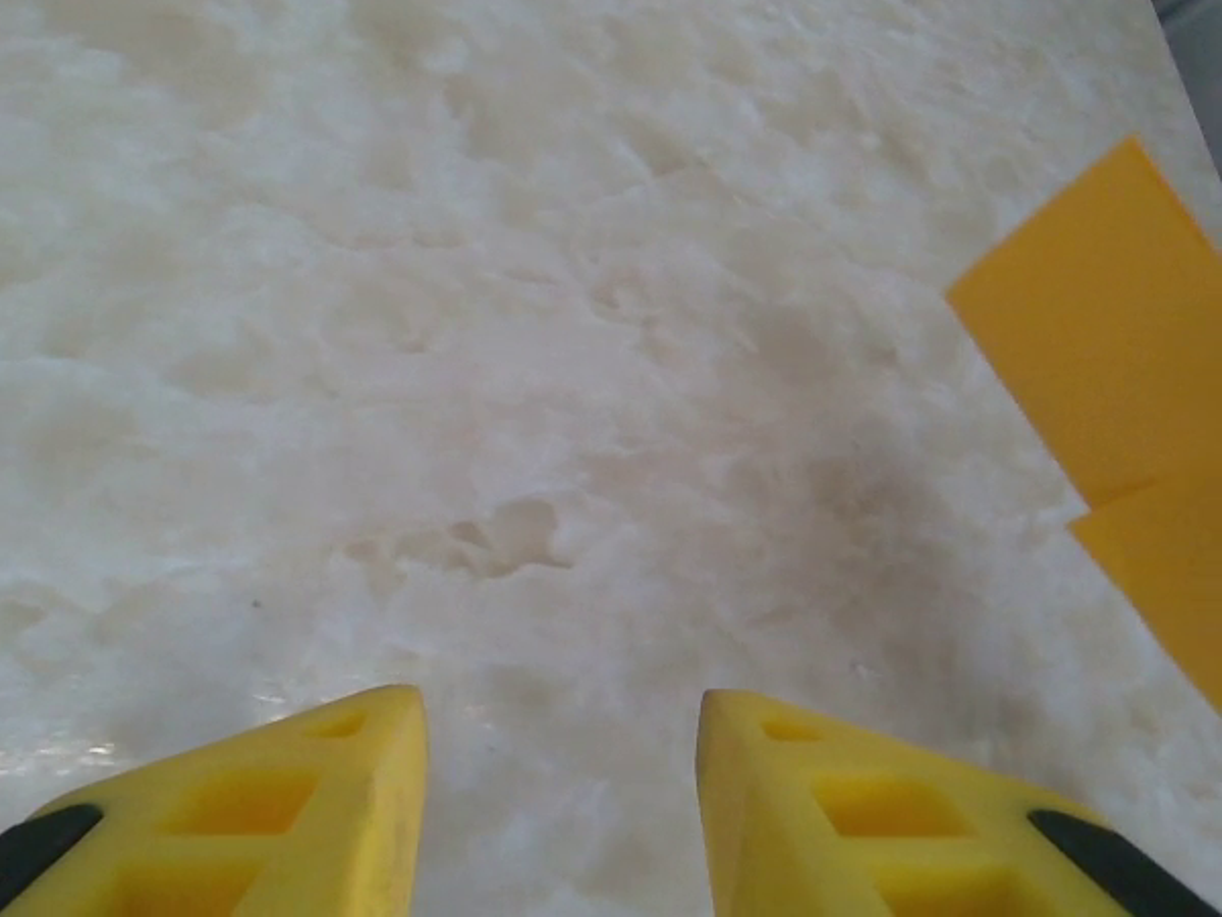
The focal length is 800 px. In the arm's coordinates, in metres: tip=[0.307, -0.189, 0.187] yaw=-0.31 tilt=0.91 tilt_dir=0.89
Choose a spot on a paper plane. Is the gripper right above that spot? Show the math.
Paper plane: pixel (1117, 347)
Going straight down, the gripper lands at: (315, 733)
Error right in the image: about 0.231 m
Error up in the image: about 0.125 m
Image right, in the arm's axes = (cos(yaw), sin(yaw)) = (cos(-0.31), sin(-0.31)) = (0.952, -0.305)
Image up, in the arm's axes = (-sin(yaw), cos(yaw)) = (0.305, 0.952)
Move = error right * image right + error up * image up = 0.231 * (0.952, -0.305) + 0.125 * (0.305, 0.952) = (0.258, 0.049) m
Goal = tip + move = (0.307, -0.189) + (0.258, 0.049) = (0.565, -0.140) m
Length of the move = sqrt(0.258^2 + 0.049^2) = 0.263 m
Lined up (within 0.02 m)? 0.263 >= 0.02, so no
